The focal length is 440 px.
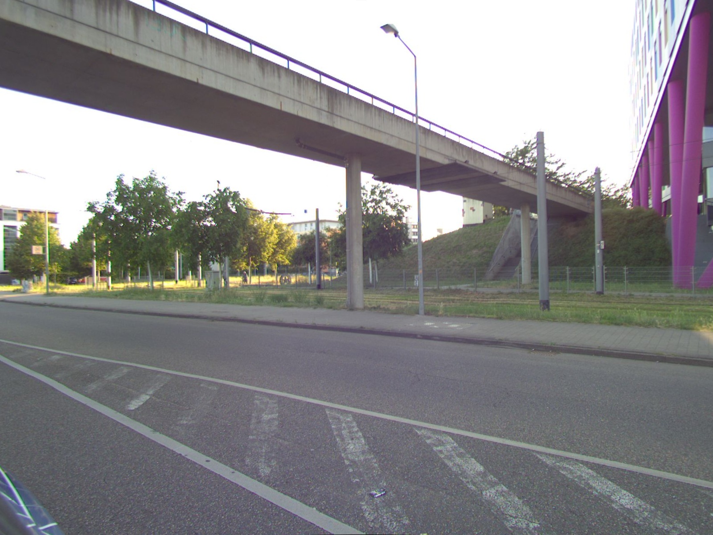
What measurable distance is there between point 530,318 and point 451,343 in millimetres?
3846

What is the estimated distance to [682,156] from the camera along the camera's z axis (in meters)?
25.2

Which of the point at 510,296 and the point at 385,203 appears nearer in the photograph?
the point at 510,296

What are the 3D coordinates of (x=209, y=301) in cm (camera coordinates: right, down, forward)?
(-709, 161, 2166)

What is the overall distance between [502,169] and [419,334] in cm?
1655

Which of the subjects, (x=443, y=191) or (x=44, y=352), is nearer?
(x=44, y=352)

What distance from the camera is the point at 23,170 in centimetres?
3154

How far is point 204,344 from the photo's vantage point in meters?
9.84

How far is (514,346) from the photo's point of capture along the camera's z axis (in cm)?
922

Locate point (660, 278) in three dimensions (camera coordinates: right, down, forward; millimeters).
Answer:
(20095, 703, 29008)

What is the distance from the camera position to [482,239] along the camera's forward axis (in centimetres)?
4254

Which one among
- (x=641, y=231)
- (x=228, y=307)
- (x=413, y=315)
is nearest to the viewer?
(x=413, y=315)

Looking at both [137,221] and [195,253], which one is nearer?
[195,253]

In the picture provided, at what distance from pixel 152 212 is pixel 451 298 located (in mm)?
18647

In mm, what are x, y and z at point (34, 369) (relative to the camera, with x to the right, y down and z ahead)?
(-5072, 1564, 7118)

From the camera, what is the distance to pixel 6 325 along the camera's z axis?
13.9 metres

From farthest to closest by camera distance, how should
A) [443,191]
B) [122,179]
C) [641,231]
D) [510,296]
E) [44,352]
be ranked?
1. [641,231]
2. [122,179]
3. [443,191]
4. [510,296]
5. [44,352]

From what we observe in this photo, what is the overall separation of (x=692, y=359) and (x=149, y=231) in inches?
1125

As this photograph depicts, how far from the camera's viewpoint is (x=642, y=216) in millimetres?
33682

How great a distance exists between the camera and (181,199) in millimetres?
30978

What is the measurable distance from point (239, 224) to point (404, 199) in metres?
14.3

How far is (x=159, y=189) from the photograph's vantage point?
1094 inches

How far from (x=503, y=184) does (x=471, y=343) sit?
16.6m
